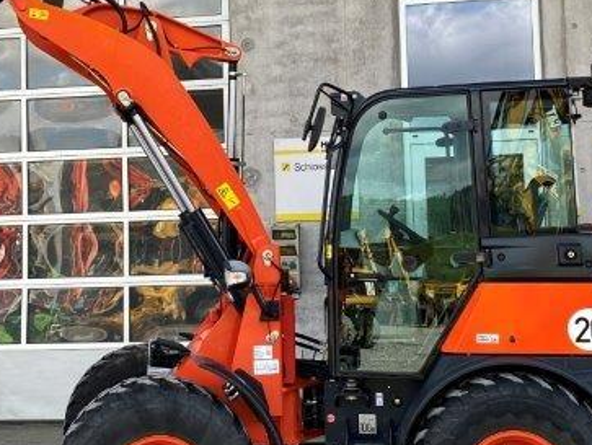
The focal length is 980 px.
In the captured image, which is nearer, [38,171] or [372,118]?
[372,118]

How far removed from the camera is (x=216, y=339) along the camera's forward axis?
15.5 feet

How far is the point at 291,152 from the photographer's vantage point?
743cm

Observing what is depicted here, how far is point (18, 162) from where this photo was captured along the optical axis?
26.5ft

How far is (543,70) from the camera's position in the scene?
24.3ft

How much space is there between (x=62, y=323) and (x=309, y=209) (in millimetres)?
2296

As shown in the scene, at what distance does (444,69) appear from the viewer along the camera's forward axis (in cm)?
756

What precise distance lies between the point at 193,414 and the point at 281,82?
3.85 metres

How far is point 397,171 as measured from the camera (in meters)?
4.51

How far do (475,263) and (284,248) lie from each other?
9.81 feet

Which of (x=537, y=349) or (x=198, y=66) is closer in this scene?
(x=537, y=349)

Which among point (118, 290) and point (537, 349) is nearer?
point (537, 349)

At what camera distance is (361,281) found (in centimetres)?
454

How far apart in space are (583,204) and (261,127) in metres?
2.43

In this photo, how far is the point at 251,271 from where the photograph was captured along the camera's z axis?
181 inches

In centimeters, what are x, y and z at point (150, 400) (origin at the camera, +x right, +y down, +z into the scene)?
(-62, 75, 418)

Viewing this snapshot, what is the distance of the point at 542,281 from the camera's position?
4427 mm

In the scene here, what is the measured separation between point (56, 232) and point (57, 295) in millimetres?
527

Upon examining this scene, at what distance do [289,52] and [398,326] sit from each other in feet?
11.5

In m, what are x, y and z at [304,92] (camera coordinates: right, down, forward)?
(0.06, -1.01, 7.48)

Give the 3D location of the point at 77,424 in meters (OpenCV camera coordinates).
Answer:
(-0.93, 0.85, 4.14)
